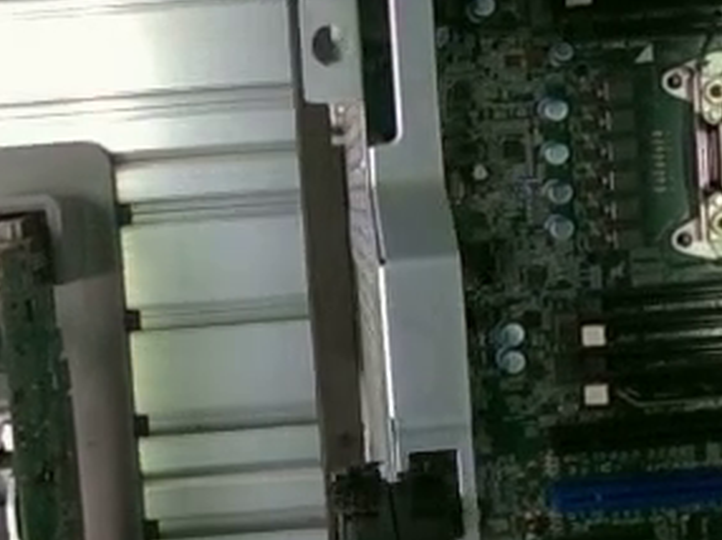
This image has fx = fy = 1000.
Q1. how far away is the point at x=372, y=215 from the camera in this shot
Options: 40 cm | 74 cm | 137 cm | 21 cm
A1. 21 cm

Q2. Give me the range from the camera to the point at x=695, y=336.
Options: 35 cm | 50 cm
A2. 35 cm

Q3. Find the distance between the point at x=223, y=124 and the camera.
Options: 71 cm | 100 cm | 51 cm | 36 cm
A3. 36 cm

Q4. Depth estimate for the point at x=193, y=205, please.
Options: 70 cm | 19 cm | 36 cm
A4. 36 cm

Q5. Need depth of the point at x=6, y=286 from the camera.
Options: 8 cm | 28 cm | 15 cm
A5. 28 cm

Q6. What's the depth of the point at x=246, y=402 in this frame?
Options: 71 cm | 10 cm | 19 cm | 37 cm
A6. 37 cm

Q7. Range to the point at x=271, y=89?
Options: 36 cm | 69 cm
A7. 36 cm

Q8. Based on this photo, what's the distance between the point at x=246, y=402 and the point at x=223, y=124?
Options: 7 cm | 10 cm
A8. 10 cm

